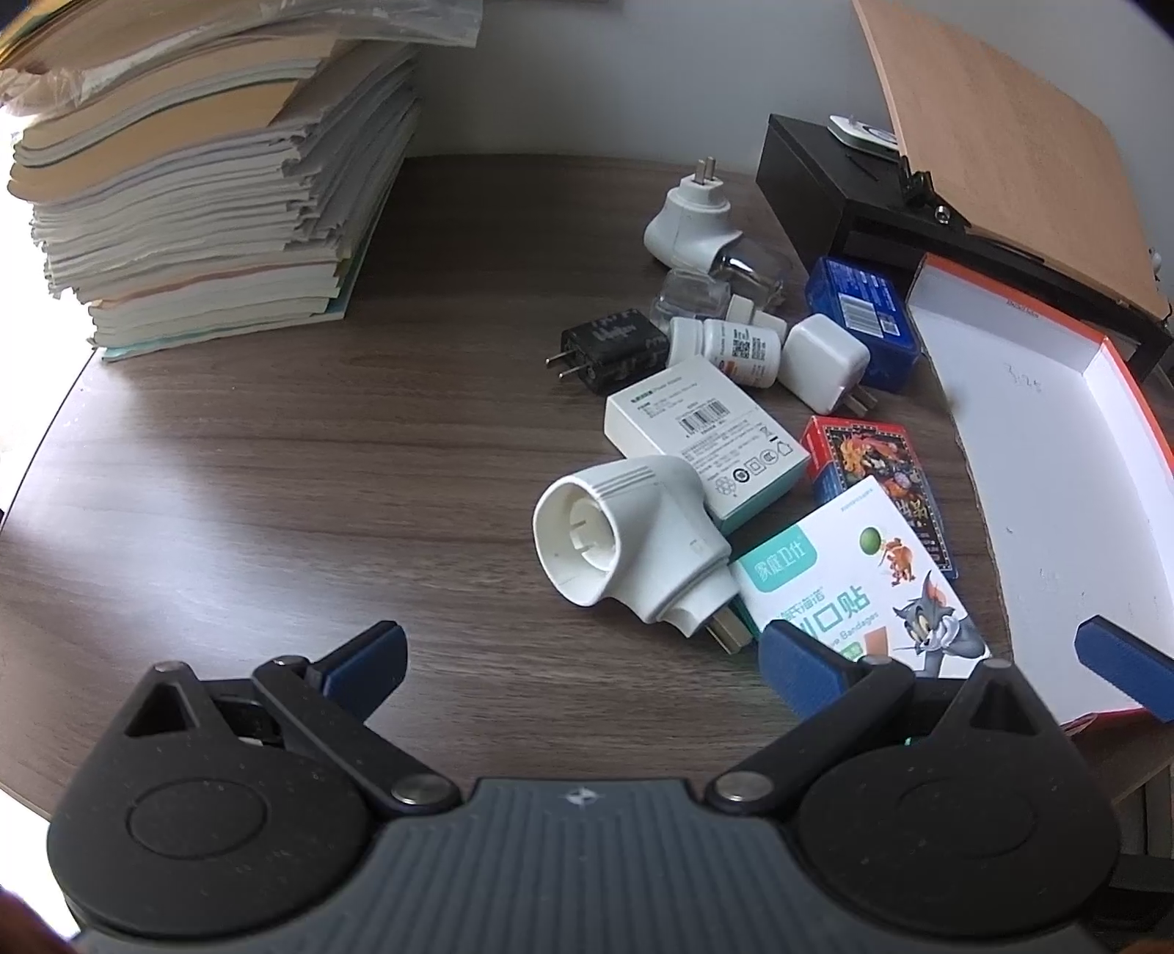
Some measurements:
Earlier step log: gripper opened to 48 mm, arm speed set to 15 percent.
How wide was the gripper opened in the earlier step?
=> 48 mm
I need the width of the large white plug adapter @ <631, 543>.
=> 2.5 inches wide.
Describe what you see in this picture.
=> A gripper is held over a desk with a tall stack of papers on the left and a cluster of plugs, chargers, small boxes and an open shallow box on the right.
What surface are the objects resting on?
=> A brown wood-grain tabletop
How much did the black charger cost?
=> The photo can't show what the black charger cost.
